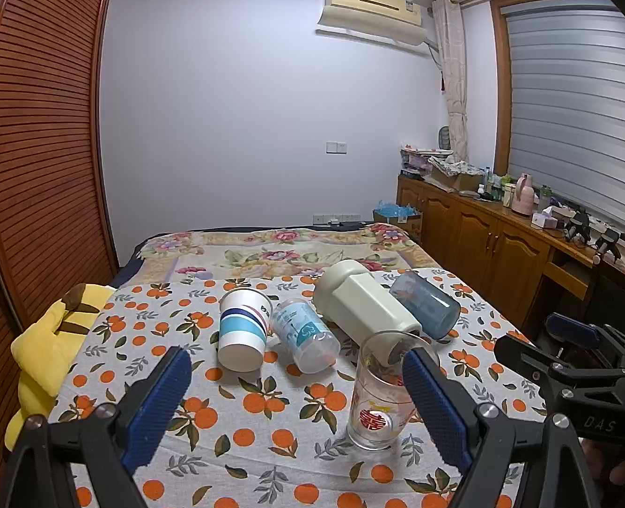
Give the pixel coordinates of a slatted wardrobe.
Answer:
[19, 148]

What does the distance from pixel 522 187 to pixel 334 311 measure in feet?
5.38

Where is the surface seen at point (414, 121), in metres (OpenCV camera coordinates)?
(0.920, -1.198, 2.276)

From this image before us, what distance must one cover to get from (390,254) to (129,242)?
79.33 inches

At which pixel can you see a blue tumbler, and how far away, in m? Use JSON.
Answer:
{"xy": [427, 305], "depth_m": 0.376}

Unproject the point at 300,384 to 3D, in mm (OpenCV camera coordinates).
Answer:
(-13, 145, 297)

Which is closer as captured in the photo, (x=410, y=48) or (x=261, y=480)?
(x=261, y=480)

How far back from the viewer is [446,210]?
184.4 centimetres

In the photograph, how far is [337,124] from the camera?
2.14 metres

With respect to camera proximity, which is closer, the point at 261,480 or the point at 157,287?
the point at 261,480

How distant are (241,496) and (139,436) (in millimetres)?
180

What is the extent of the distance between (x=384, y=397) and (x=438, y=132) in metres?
2.76

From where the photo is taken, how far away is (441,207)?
6.209 ft

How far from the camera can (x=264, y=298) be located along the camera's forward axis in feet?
1.17

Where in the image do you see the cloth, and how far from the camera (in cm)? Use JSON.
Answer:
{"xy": [253, 452], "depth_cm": 21.2}

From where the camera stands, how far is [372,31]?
72.18 inches

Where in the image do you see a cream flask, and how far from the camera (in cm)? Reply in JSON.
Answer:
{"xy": [366, 307], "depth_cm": 33.1}

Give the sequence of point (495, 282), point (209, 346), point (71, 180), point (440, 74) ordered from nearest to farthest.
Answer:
1. point (209, 346)
2. point (71, 180)
3. point (495, 282)
4. point (440, 74)

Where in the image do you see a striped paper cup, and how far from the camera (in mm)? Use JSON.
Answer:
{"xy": [242, 330], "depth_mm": 297}

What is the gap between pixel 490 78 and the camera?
1.60m

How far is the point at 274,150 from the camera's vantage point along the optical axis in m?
2.11

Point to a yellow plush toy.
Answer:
(52, 344)

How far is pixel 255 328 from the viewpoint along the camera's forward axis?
0.31m
